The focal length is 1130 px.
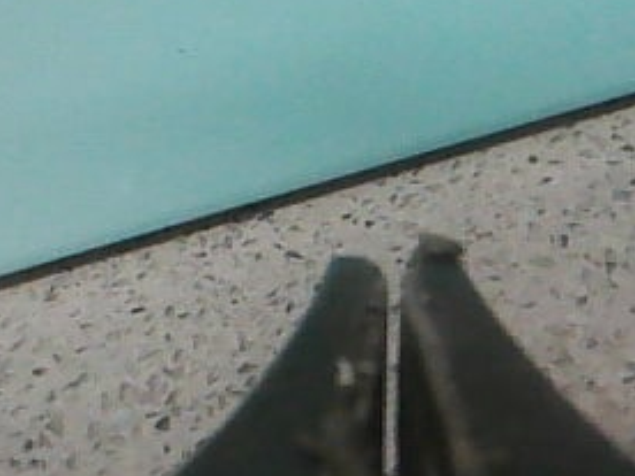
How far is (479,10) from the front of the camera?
7.16 inches

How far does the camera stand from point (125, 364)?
0.643 feet

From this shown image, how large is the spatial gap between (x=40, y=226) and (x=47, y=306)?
17 mm

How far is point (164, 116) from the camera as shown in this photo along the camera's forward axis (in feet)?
0.613

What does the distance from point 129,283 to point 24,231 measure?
0.021m

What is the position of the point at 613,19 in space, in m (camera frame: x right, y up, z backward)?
(0.051, 0.037, -0.189)

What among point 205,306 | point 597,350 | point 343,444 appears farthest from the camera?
point 205,306

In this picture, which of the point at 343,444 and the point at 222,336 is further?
the point at 222,336

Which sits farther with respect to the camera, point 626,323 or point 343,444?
point 626,323

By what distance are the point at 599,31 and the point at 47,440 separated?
113 mm

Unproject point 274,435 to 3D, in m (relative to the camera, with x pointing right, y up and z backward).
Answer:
(-0.003, -0.013, -0.079)

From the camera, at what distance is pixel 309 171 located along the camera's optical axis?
20.4 cm

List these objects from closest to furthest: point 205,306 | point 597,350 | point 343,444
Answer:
point 343,444 < point 597,350 < point 205,306

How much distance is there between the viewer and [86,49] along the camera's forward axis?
0.174m

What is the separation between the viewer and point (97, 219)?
0.663ft

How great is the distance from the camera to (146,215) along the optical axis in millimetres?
204

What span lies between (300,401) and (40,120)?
11.1 centimetres

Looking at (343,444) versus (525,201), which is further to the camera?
(525,201)

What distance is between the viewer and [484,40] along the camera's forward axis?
187mm

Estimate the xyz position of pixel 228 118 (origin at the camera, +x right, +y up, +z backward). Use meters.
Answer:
(-0.015, 0.020, -0.190)

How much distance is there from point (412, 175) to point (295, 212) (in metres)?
0.023

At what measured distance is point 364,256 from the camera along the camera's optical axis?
0.650 ft
